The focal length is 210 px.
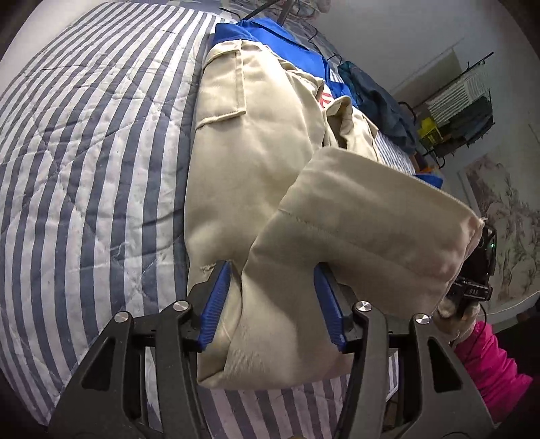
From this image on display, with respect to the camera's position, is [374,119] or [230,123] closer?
[230,123]

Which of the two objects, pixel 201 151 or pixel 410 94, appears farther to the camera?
pixel 410 94

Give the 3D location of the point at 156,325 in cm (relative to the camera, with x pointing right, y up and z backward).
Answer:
(-4.5, -4.4, -6.5)

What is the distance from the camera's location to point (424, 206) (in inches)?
3.04

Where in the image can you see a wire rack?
(459, 101)

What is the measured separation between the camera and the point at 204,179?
4.79 inches

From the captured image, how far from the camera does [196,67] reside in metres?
0.20

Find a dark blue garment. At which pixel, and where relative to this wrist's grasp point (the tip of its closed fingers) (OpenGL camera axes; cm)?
[377, 101], offset (27.9, 33.1, -29.7)

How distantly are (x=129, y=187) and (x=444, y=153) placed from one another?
318.0 cm

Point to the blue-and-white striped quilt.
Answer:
(84,152)

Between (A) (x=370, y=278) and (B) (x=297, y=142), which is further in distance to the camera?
(B) (x=297, y=142)

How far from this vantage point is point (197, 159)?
5.02 inches

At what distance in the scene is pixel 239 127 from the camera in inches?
5.54

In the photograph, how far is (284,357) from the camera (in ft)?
0.33

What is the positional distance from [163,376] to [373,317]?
76mm

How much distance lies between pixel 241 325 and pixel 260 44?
292 millimetres

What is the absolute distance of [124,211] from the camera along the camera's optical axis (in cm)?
10.9

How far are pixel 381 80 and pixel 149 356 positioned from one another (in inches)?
98.98

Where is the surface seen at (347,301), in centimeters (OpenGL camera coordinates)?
(3.3, -3.7, -7.9)

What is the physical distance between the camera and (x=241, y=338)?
0.10 m
